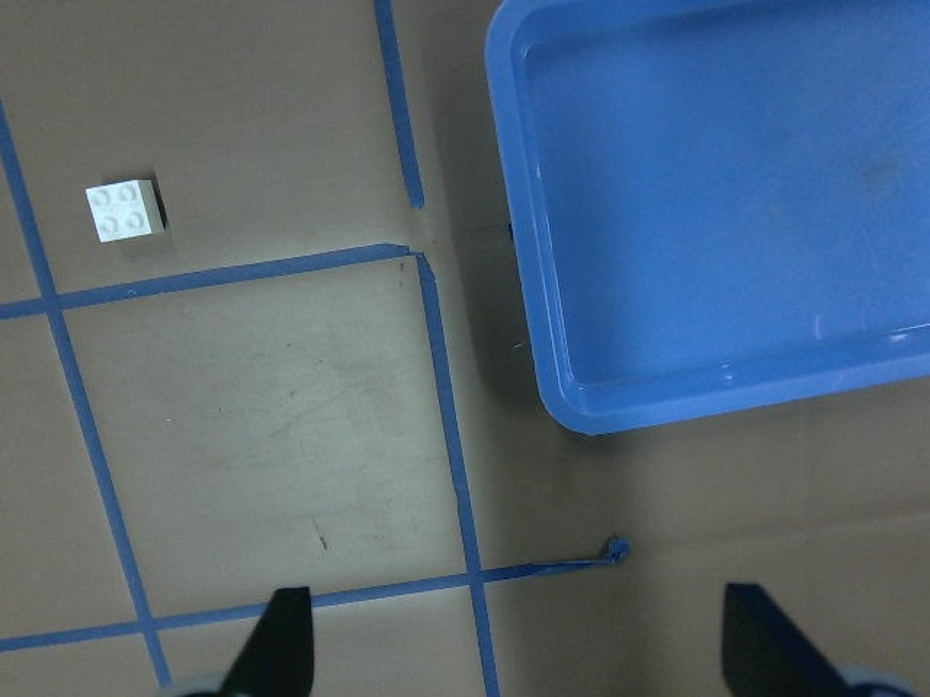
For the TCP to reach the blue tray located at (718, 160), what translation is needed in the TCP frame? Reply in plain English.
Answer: Measured from the fingertips in the gripper frame, the blue tray lies 14.0 cm right, 14.6 cm up and 27.6 cm forward.
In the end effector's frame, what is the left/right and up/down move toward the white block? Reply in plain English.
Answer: Depth aside, aligning with the white block needs a move of 22.0 cm left and 11.6 cm up.
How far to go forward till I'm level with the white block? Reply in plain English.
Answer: Measured along the approach axis, the fingertips are short of the white block by 25.4 cm.
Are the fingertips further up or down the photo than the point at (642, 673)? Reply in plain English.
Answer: In the photo, the fingertips appear further up.
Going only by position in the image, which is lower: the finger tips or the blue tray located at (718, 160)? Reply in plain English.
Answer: The finger tips are lower in the image.
